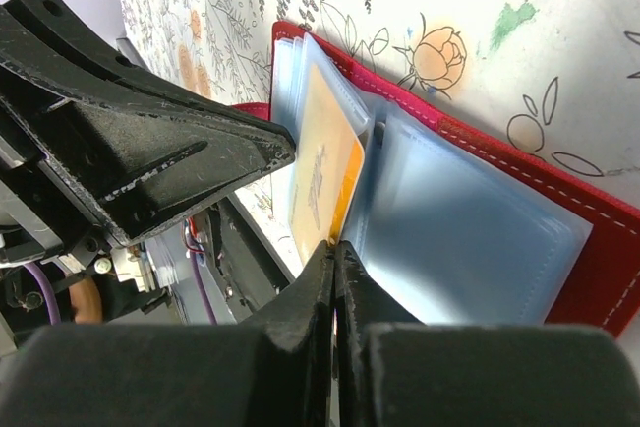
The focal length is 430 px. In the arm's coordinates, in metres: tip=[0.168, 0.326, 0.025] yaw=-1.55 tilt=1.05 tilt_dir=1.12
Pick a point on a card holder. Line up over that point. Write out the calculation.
Card holder: at (630, 249)
Going straight down, the gripper lands at: (380, 231)
Error right in the image: about 0.079 m
Error up in the image: about 0.037 m (as if seen from straight overhead; perspective puts the point's pixel below the landing spot)
Image right, in the arm's axes = (cos(yaw), sin(yaw)) = (cos(-1.55), sin(-1.55)) = (0.021, -1.000)
Image up, in the arm's axes = (-sin(yaw), cos(yaw)) = (1.000, 0.021)
Move = error right * image right + error up * image up = 0.079 * (0.021, -1.000) + 0.037 * (1.000, 0.021) = (0.039, -0.078) m
New position = tip + move = (0.168, 0.326) + (0.039, -0.078) = (0.207, 0.248) m
Length of the move = sqrt(0.039^2 + (-0.078)^2) = 0.087 m
Lined up before moving (within 0.02 m)? 0.087 >= 0.02, so no
